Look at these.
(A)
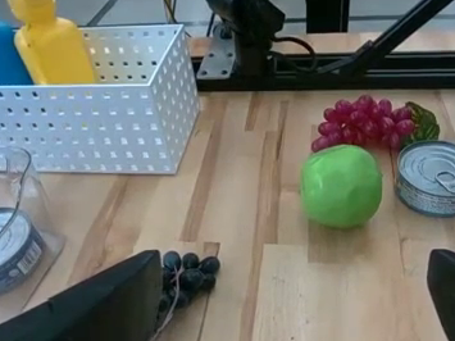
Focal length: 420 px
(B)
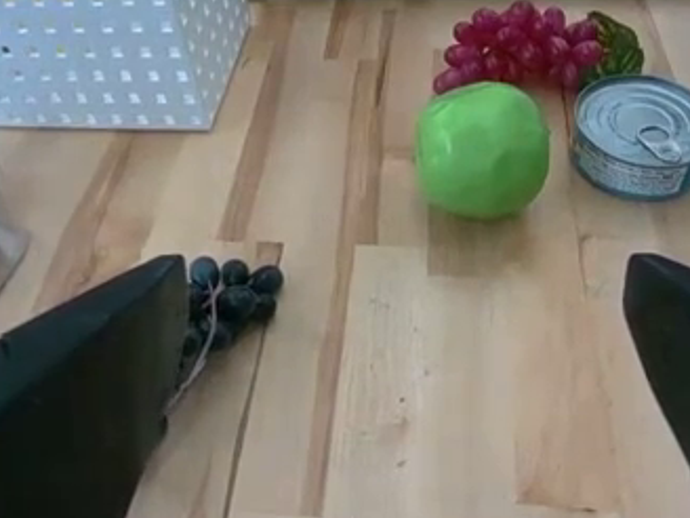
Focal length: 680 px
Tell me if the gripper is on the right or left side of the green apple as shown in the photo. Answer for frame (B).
left

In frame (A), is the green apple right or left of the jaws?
right

